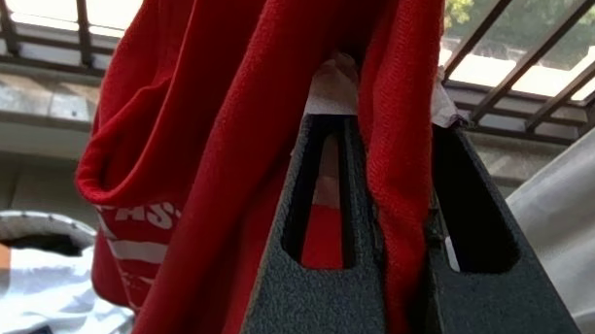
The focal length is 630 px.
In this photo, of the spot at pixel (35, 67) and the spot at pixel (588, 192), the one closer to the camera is the spot at pixel (588, 192).
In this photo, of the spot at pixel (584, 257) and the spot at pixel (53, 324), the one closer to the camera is the spot at pixel (584, 257).
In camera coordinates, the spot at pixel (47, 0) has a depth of 104.1 centimetres.
